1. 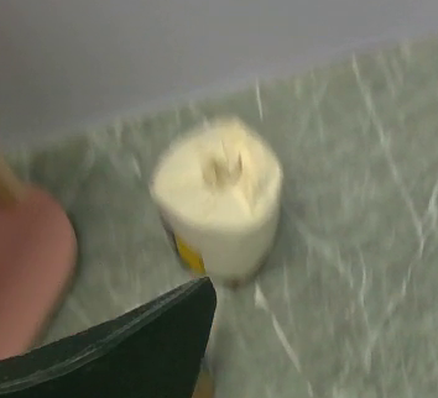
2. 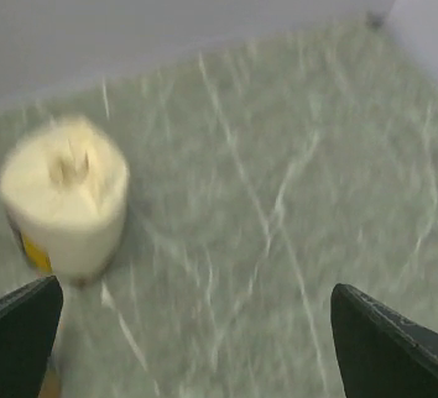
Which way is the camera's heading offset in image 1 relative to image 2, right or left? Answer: Left
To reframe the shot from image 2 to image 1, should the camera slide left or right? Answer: Left
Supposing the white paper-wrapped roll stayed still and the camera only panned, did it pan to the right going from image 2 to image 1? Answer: No
